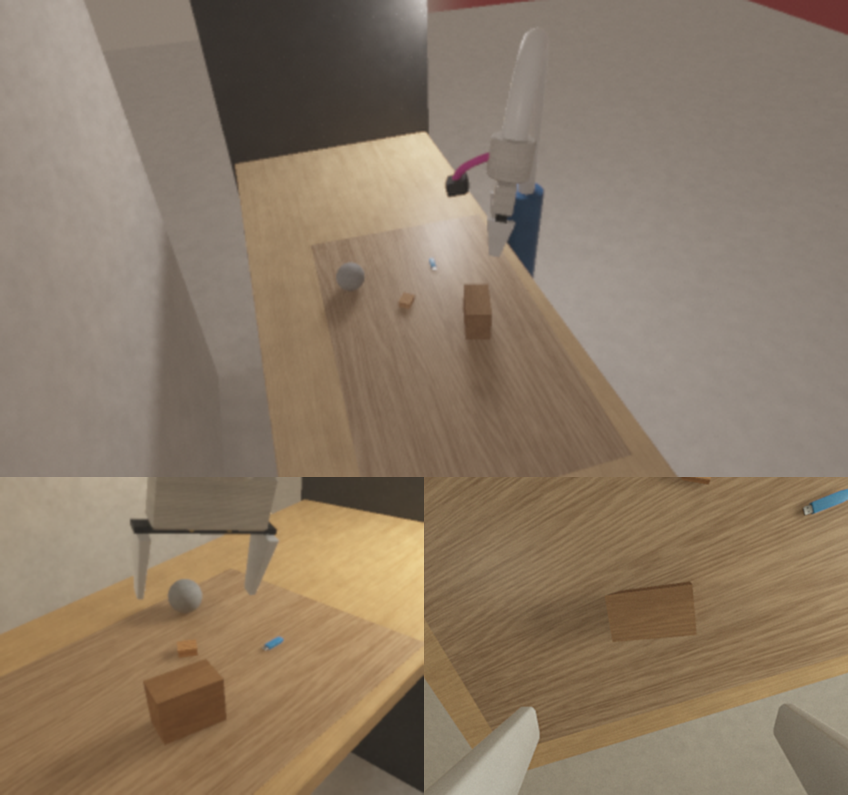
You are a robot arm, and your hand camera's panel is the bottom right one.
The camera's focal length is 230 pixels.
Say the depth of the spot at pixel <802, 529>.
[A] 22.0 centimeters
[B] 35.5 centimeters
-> [A]
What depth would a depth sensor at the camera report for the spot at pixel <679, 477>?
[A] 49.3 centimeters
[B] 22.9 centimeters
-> [B]
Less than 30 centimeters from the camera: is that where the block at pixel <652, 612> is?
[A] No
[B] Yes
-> [B]
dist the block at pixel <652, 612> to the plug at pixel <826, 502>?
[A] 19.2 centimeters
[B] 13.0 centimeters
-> [A]
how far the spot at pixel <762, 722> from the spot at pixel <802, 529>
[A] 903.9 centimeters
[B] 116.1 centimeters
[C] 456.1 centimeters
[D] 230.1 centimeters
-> [B]
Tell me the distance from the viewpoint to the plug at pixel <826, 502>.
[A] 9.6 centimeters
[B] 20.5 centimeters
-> [B]
